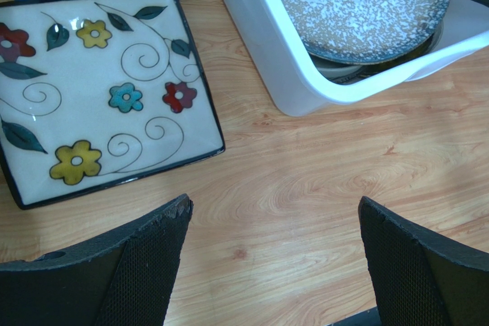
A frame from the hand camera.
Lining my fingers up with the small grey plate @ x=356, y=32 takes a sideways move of 9.2 cm to the right.
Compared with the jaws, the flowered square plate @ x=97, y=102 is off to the left.
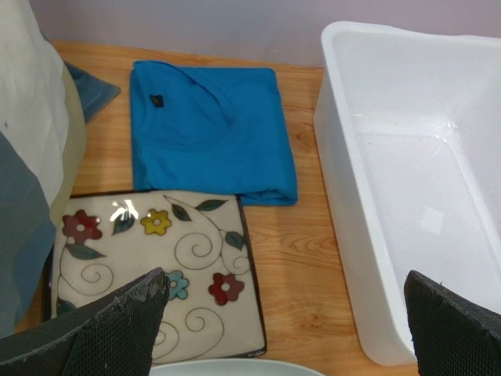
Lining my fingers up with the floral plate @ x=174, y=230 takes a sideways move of 13.6 cm to the left.
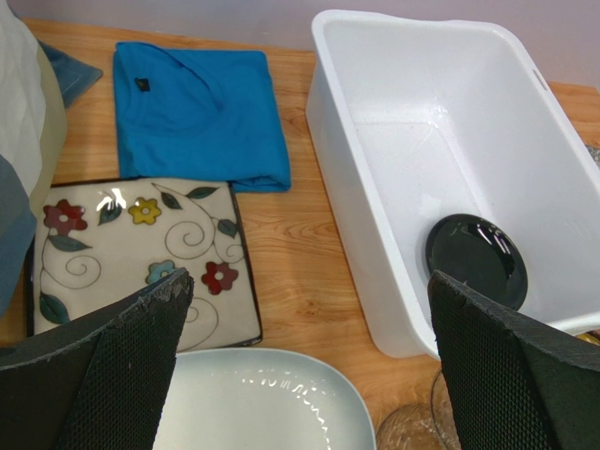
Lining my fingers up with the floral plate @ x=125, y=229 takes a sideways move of 20.7 cm to the left.
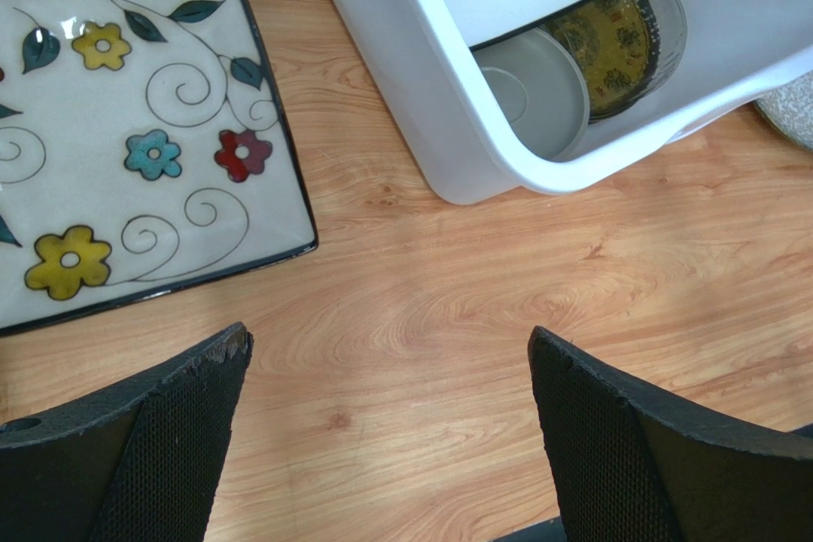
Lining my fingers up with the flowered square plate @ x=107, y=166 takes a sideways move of 18.6 cm to the left.
